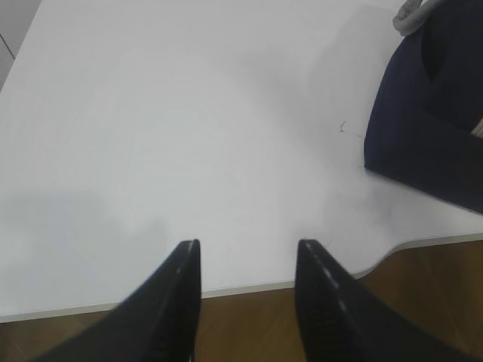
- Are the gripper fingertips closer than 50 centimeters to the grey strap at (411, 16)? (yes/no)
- yes
